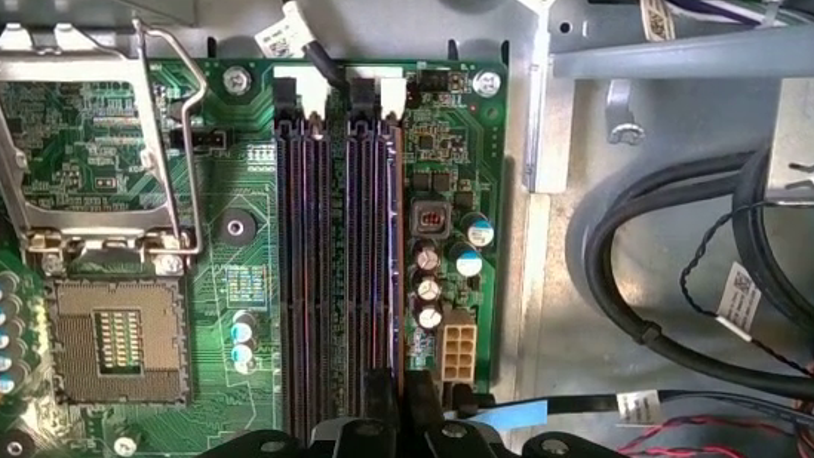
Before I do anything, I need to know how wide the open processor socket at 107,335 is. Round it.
4 centimeters, roughly.
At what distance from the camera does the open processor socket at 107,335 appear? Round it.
Close to 18 centimeters.
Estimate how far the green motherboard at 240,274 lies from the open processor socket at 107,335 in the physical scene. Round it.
The distance is about 5 centimeters.
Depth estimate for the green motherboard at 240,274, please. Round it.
Estimated at 18 centimeters.
